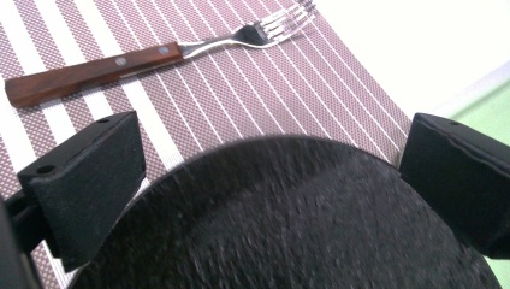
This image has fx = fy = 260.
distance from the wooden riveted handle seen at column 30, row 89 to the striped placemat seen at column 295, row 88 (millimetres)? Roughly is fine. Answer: 156 millimetres.
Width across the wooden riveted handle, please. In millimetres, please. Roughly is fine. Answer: 14 millimetres.
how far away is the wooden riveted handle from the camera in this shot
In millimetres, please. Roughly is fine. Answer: 140 millimetres.
